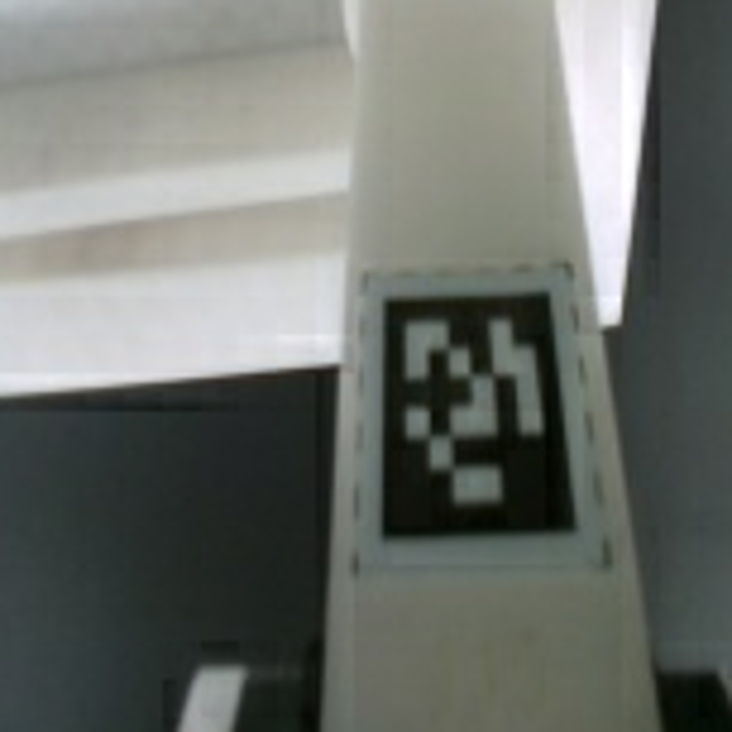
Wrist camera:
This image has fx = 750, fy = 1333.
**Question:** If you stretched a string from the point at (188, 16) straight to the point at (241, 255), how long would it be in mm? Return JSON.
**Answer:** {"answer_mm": 35}

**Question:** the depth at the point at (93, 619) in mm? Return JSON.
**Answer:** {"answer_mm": 283}

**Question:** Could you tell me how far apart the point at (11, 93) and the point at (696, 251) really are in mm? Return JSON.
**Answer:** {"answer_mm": 181}

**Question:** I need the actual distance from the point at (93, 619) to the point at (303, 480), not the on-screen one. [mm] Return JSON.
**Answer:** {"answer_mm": 88}

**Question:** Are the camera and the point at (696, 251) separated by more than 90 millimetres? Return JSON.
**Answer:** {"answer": true}

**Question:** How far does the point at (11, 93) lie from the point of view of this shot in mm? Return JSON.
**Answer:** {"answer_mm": 191}

